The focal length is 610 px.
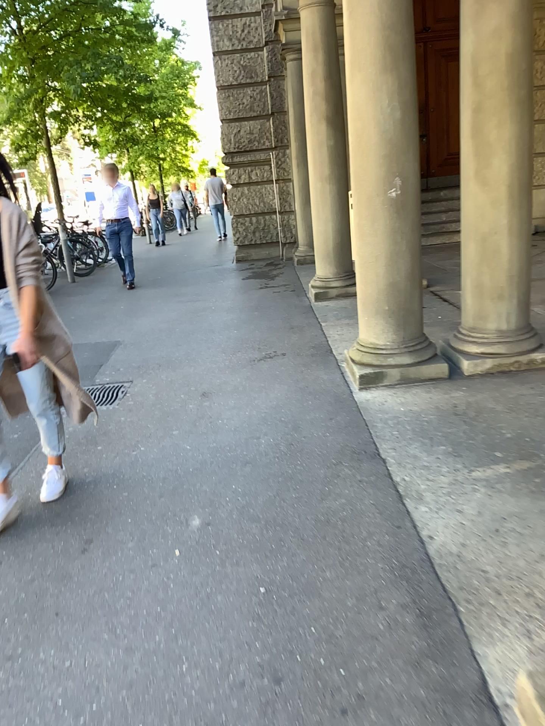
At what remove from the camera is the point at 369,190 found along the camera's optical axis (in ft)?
11.8

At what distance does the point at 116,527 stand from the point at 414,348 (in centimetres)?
219

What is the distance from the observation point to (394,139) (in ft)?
11.7

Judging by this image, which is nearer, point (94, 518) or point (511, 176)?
point (94, 518)

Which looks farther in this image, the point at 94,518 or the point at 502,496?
the point at 94,518

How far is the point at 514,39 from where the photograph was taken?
11.0ft

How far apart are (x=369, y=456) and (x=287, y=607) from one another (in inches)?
43.3

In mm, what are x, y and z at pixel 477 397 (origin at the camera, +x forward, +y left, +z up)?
(3465, -1159, -206)

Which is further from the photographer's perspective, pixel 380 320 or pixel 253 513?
pixel 380 320

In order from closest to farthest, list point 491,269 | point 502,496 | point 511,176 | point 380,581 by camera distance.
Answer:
point 380,581 → point 502,496 → point 511,176 → point 491,269

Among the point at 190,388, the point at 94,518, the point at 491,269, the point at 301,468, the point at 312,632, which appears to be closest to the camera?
the point at 312,632

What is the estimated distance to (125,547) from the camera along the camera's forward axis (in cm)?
242

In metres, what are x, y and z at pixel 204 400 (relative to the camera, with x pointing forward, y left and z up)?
(4.05, 0.46, -0.26)

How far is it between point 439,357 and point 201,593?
7.64 ft

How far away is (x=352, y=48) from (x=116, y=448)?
262 cm

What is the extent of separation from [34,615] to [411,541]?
1.35 meters

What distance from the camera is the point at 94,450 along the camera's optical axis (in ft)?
11.3

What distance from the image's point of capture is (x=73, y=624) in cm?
201

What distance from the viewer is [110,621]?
2.01m

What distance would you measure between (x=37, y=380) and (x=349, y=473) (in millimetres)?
1556

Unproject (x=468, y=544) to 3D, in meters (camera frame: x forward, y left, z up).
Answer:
(2.17, -0.70, -0.66)

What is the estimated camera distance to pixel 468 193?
3760mm

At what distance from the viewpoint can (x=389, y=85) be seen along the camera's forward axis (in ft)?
11.2
